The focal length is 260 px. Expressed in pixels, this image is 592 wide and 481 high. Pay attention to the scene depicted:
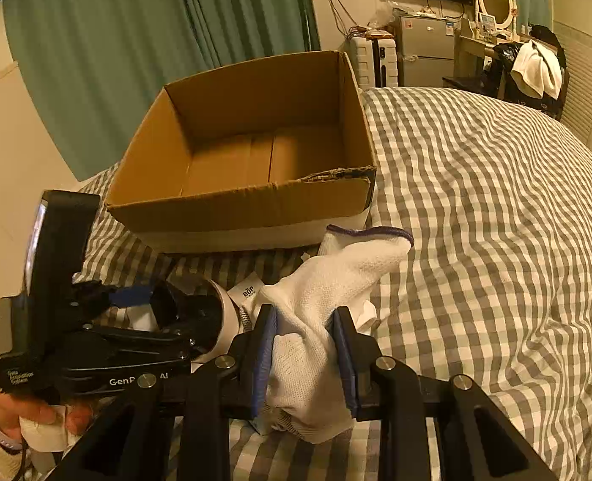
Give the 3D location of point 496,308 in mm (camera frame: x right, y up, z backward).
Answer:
(140, -47, -137)

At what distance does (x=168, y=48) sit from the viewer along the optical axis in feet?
3.549

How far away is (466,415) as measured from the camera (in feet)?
0.149

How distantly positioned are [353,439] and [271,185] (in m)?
0.147

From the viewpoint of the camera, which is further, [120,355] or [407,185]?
[407,185]

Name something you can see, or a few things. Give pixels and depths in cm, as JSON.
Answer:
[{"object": "white knitted glove", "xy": [326, 300], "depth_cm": 11.8}]

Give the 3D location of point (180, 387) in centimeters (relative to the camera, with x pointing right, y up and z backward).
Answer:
(-3.7, -4.6, -6.6)

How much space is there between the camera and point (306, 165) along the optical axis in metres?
0.271

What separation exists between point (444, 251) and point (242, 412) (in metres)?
0.203

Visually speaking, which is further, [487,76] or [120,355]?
[487,76]

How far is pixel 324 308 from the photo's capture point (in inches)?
4.56

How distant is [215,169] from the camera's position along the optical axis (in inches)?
11.35

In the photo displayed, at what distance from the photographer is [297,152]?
0.925 ft

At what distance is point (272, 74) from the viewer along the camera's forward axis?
234 mm

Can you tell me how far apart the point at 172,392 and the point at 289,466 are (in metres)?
0.079

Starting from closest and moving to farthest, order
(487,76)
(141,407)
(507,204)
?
(141,407) < (507,204) < (487,76)

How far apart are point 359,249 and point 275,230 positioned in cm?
7.4

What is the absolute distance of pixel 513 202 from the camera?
0.190m
